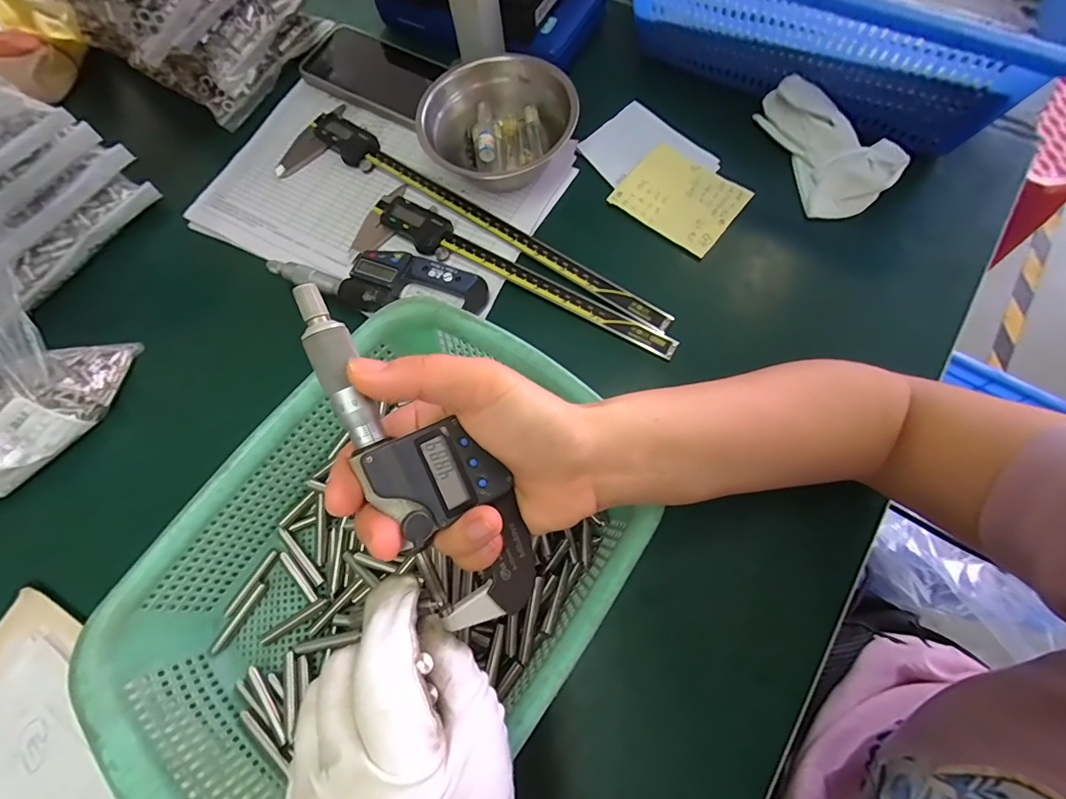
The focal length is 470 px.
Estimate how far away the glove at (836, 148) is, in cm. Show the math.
Edge pixels: (763, 98), (888, 189)
Physical size ≈ 12.8 cm
Apparent size = sqrt((888 - 763)^2 + (189 - 98)^2) = 155 px
Depth = focal length * physical size / apparent size = 470 * 12.8 / 155 = 38.8 cm
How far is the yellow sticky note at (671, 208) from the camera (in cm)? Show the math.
Edge pixels: (632, 169), (728, 227)
Physical size ≈ 9.5 cm
Apparent size = sqrt((728 - 632)^2 + (227 - 169)^2) = 112 px
Depth = focal length * physical size / apparent size = 470 * 9.5 / 112 = 39.9 cm
